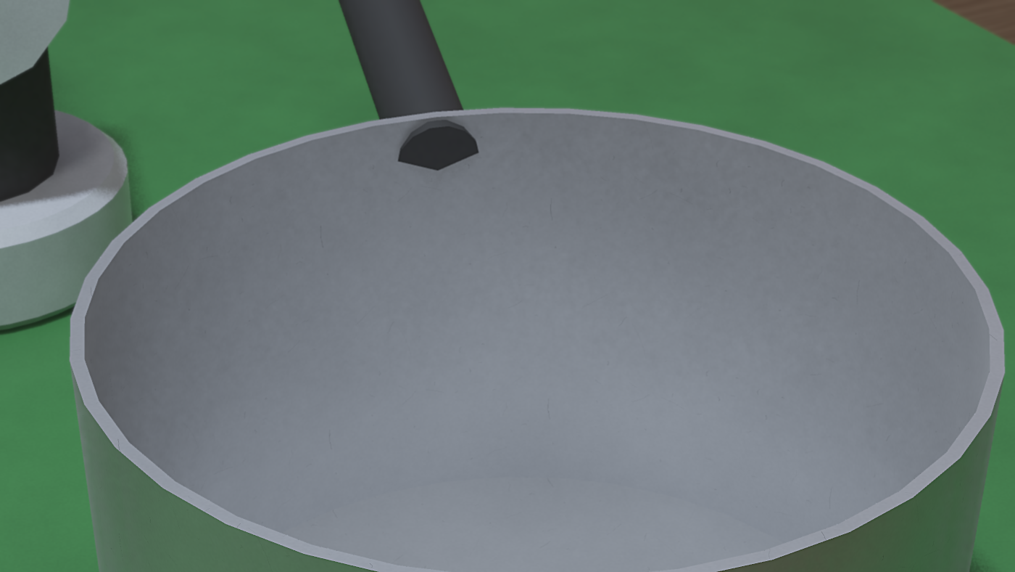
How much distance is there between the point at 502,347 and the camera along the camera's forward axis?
1.911 ft

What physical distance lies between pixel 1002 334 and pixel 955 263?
0.031m

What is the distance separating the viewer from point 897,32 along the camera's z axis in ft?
2.923

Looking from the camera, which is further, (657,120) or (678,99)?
(678,99)

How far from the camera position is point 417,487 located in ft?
1.961

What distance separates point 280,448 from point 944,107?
1.193ft

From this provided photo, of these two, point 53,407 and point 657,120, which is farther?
point 53,407

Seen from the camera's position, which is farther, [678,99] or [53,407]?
[678,99]

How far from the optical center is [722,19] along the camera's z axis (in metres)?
0.901

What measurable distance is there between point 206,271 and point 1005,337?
0.278 m

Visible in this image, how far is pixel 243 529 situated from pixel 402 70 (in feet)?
0.656

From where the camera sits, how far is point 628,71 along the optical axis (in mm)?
854

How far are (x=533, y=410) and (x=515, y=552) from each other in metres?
0.042

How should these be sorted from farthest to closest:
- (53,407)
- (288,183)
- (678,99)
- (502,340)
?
(678,99) > (53,407) > (502,340) > (288,183)

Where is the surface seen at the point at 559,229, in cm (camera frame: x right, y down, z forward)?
(1.4, -1.5, 56.6)

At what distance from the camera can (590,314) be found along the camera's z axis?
576 millimetres

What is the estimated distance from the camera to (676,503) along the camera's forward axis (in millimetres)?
592

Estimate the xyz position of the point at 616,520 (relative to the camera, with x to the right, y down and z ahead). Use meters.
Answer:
(0.030, 0.064, 0.585)

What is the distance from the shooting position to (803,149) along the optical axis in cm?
79.5

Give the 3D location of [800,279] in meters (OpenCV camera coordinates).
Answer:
(0.074, -0.002, 0.541)

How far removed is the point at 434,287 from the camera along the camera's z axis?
0.570m

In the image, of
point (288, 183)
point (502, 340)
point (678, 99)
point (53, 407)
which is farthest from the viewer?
point (678, 99)
